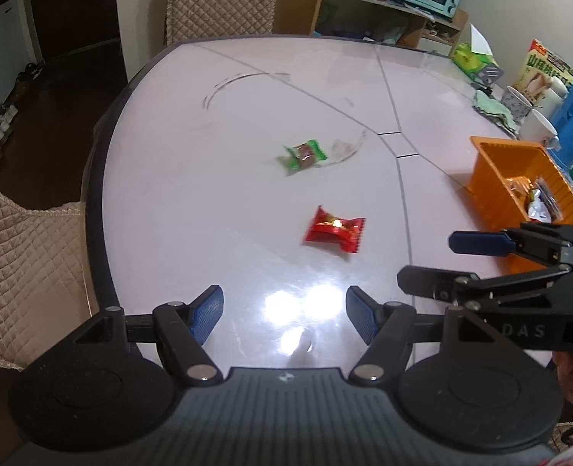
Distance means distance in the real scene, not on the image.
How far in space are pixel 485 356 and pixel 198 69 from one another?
1.575 feet

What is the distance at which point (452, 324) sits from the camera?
3.02 inches

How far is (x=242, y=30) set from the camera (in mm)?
925

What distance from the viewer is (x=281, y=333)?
209mm

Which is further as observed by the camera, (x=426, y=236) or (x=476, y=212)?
(x=476, y=212)

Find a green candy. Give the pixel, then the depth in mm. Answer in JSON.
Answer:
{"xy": [305, 155], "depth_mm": 288}

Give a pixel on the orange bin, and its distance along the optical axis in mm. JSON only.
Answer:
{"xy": [496, 170], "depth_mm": 263}

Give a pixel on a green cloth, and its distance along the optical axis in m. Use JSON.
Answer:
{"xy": [492, 107], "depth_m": 0.482}

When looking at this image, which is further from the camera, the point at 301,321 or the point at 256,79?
the point at 256,79

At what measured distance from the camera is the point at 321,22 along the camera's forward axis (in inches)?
45.81

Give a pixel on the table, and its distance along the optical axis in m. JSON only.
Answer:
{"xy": [224, 193], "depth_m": 0.267}

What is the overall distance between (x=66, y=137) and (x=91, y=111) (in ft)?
0.83

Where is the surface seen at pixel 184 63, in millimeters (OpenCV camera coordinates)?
(-170, -280, 392)

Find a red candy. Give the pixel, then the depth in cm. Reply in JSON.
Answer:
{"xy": [335, 230], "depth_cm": 24.0}

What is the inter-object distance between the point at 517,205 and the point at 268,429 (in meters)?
0.33

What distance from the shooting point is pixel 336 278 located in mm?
240

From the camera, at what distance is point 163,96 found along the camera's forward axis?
0.34m

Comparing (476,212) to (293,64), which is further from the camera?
(293,64)

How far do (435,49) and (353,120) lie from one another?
1.29m

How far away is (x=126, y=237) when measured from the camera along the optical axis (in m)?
0.23

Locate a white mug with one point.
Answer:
(538, 126)

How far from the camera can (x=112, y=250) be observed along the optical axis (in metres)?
0.22

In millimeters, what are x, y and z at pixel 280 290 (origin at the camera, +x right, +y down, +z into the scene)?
(-5, 47, 227)
